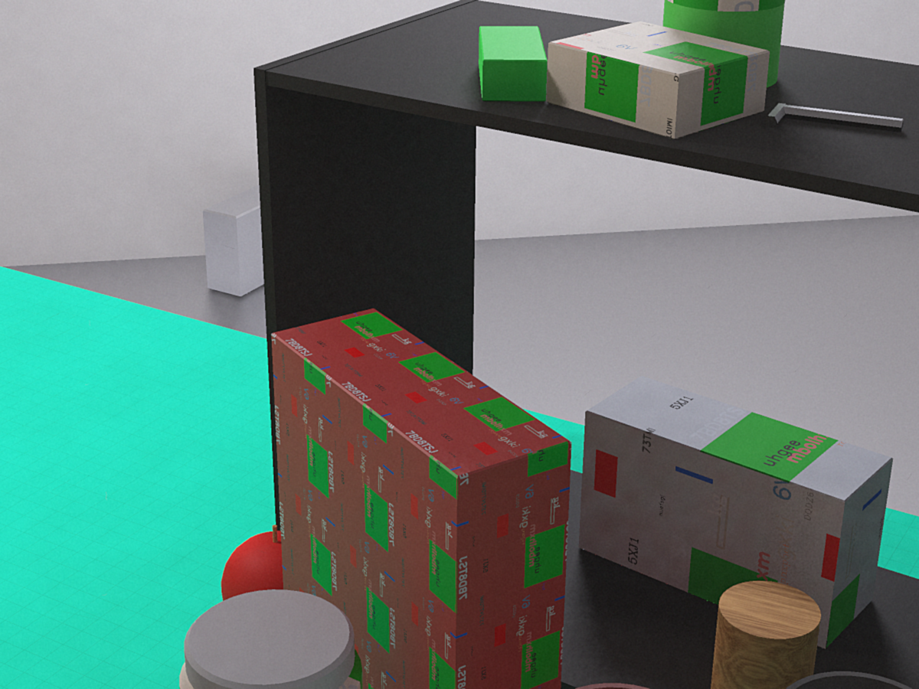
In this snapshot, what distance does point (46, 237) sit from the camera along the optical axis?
12.232 feet

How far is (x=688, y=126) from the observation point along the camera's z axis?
27.16 inches

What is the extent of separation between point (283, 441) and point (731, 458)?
0.845ft

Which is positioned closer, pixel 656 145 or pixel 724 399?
pixel 656 145

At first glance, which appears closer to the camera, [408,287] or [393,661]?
[393,661]

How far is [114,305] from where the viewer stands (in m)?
1.302

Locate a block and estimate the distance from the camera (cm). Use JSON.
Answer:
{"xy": [512, 64], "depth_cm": 73.2}

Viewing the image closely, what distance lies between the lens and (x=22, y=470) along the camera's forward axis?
1044mm

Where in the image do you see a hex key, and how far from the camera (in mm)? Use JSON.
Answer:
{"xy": [832, 118], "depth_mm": 709}

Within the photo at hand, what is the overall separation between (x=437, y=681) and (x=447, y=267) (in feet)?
1.224

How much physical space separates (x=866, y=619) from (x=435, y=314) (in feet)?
1.073

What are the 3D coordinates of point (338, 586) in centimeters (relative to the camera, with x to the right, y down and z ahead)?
(-5.9, 11.8, 74.5)

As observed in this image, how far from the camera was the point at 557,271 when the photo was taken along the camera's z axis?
3743mm

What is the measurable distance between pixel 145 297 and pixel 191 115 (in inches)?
17.98

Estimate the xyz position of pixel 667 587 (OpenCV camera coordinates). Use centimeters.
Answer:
(12.4, 14.5, 90.9)

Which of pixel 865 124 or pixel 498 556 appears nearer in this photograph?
pixel 498 556

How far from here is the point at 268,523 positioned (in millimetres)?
985

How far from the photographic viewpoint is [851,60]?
819 mm

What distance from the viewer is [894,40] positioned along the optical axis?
153.79 inches
